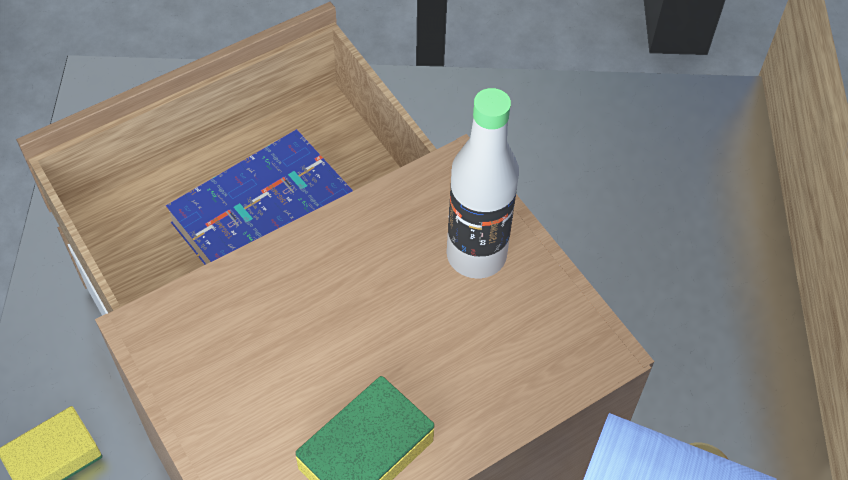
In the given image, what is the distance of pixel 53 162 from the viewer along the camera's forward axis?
4.143ft

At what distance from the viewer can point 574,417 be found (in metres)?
1.062

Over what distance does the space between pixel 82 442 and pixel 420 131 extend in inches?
20.34

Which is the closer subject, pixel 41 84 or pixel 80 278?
pixel 80 278

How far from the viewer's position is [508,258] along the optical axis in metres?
1.145

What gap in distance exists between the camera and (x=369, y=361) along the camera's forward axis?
42.56 inches

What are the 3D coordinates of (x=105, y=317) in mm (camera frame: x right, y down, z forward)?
(-302, 73, 1101)

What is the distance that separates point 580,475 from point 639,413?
17.3cm

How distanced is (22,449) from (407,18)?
1.794 meters

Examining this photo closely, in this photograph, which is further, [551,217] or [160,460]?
[551,217]

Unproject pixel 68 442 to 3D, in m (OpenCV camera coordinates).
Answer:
(-0.400, 0.228, 1.308)

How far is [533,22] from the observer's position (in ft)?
9.400

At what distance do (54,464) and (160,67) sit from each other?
2.024 ft

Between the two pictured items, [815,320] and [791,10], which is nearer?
[815,320]

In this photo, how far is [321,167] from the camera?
4.365 feet

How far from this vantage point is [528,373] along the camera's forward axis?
1.077m

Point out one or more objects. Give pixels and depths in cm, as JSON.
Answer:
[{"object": "book", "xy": [255, 197], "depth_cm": 130.6}, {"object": "bottle", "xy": [483, 191], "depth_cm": 101.3}]

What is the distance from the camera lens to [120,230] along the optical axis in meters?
1.320
